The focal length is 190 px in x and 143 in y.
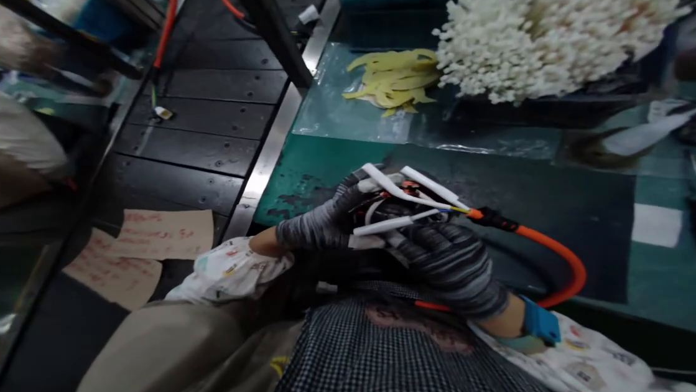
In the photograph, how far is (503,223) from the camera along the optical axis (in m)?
0.181

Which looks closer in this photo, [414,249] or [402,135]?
[414,249]

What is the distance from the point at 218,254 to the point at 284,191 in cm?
16.1

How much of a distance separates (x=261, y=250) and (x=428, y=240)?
0.624ft

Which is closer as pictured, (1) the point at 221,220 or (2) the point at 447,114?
(2) the point at 447,114

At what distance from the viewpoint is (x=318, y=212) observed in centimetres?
22.0

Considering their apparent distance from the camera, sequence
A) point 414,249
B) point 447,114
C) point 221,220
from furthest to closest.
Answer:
point 221,220
point 447,114
point 414,249

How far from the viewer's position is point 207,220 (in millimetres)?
359

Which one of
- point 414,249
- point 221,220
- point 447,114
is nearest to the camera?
point 414,249

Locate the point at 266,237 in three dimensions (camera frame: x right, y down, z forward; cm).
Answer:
(-9.9, 6.7, 22.8)

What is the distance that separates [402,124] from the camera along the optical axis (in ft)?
1.084

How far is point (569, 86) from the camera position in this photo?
0.640 ft

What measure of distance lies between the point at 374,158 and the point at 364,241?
0.615 feet

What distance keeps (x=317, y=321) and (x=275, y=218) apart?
207 mm

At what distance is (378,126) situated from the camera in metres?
0.334

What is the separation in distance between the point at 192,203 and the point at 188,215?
33mm

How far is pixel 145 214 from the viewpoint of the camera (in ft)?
1.308

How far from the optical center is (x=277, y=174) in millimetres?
349

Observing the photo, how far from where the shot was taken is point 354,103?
1.166 ft

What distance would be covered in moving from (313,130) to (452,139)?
0.751 ft

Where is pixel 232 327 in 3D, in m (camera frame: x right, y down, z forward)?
(-0.130, 0.197, 0.204)

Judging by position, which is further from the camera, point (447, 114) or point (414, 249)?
point (447, 114)

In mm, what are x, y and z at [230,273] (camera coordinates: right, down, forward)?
(-139, 122, 217)
